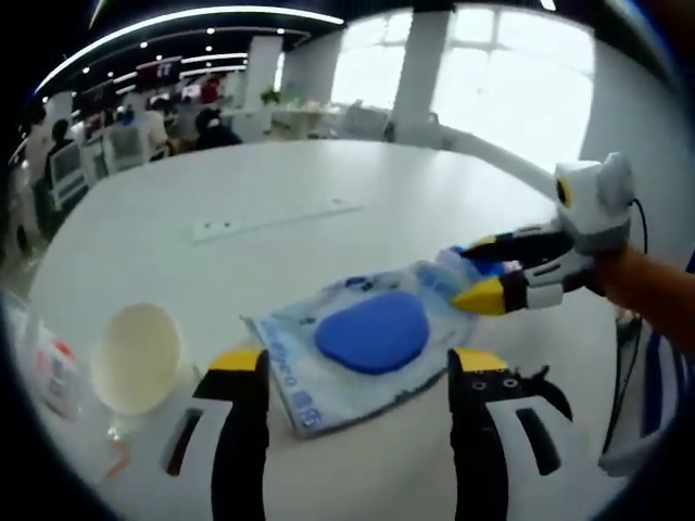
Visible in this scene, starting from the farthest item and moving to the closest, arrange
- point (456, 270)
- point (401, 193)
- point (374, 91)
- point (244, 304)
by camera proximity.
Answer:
1. point (374, 91)
2. point (401, 193)
3. point (456, 270)
4. point (244, 304)

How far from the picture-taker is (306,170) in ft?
1.73

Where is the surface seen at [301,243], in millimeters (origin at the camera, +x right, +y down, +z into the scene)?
(-72, -14, 295)

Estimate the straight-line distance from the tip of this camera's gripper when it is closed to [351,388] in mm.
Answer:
56

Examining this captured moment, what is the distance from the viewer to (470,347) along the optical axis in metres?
0.20

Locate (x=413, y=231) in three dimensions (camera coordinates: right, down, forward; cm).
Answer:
(9.2, -3.7, 36.9)

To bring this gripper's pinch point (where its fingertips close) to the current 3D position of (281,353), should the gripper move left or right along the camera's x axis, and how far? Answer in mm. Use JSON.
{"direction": "left", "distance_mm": 53}

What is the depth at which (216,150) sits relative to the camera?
63.6 cm

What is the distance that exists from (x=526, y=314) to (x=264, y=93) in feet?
12.21

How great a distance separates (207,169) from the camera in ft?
1.57

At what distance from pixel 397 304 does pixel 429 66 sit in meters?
3.07

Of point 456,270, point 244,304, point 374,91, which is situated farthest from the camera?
point 374,91

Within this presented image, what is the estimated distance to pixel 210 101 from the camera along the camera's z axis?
336.2 cm

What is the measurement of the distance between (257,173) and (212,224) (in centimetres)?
23.5

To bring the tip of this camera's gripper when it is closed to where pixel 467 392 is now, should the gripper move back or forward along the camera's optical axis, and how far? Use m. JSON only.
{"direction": "back", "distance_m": 0.055}

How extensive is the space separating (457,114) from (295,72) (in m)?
4.43

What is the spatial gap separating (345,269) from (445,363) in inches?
5.99

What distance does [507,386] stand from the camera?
0.07 meters

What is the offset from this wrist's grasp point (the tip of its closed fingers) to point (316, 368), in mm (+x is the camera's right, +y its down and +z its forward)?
(-28, 37, 35)

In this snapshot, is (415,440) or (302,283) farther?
(302,283)

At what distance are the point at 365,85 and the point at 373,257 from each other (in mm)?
3807

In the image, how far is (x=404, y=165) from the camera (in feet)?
2.40

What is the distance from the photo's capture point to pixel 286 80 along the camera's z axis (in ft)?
14.51

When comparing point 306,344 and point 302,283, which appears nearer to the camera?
point 306,344

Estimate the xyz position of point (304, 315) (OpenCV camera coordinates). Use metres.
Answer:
(-0.046, 0.054, 0.196)

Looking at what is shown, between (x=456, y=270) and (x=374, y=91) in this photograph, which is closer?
(x=456, y=270)

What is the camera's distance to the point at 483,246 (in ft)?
0.74
